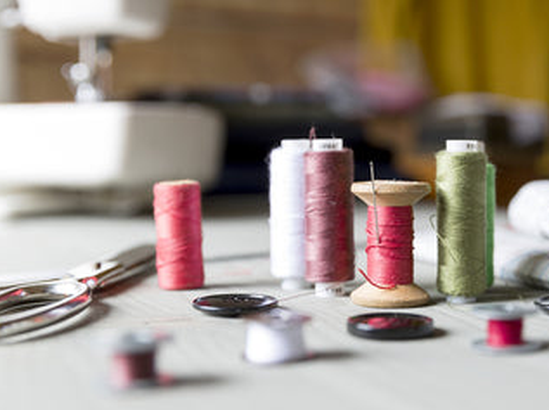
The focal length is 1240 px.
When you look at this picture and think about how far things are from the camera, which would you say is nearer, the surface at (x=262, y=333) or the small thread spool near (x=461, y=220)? The surface at (x=262, y=333)
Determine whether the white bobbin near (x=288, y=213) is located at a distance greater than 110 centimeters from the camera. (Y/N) N
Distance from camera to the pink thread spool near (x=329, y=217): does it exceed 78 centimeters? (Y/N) N
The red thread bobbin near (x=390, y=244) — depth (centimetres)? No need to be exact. About 43 centimeters
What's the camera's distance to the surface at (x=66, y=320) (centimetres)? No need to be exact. About 40 centimeters
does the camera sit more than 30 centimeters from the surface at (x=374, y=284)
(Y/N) Y
